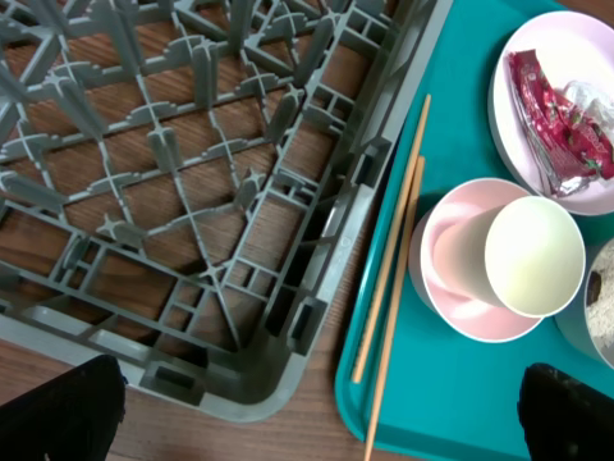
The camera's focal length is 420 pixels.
d(the surface at [315, 219], the surface at [513, 80]) = 220 millimeters
the surface at [432, 174] z-depth = 343 millimeters
more distant: the surface at [508, 396] or the surface at [14, 259] = the surface at [508, 396]
distance between the surface at [508, 396] and the surface at [55, 233] = 369 millimeters
measured depth of the surface at [513, 80] = 352 millimeters
